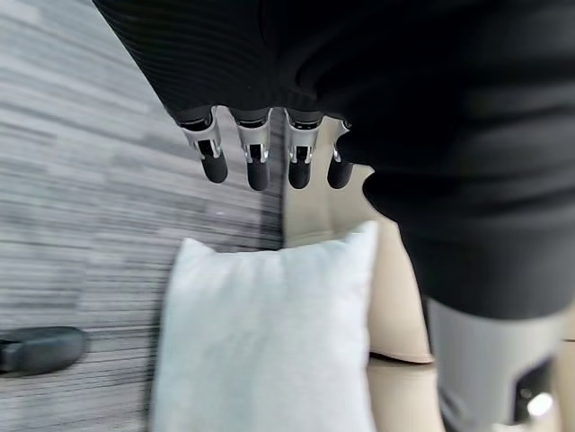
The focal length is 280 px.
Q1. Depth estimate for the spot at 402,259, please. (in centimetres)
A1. 45 cm.

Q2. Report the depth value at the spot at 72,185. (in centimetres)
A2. 52 cm.

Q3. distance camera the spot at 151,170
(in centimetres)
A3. 61 cm.

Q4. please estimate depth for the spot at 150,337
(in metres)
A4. 0.53 m.

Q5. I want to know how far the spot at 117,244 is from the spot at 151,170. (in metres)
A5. 0.17 m.

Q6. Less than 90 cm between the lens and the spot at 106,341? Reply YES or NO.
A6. YES.

